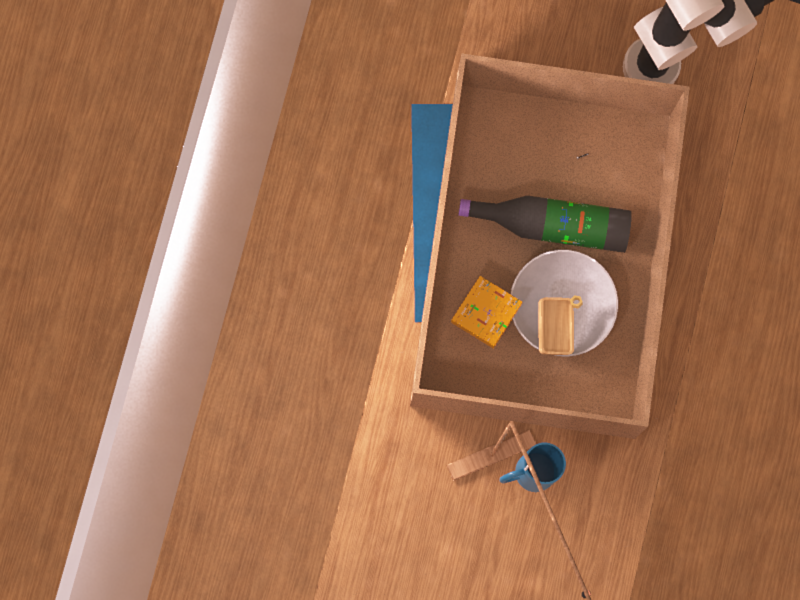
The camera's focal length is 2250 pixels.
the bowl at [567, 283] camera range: 4.0 m
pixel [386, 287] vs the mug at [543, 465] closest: the mug at [543, 465]
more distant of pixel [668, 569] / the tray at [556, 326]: pixel [668, 569]
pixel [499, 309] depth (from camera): 3.9 m
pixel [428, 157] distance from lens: 4.0 m
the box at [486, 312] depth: 3.9 m
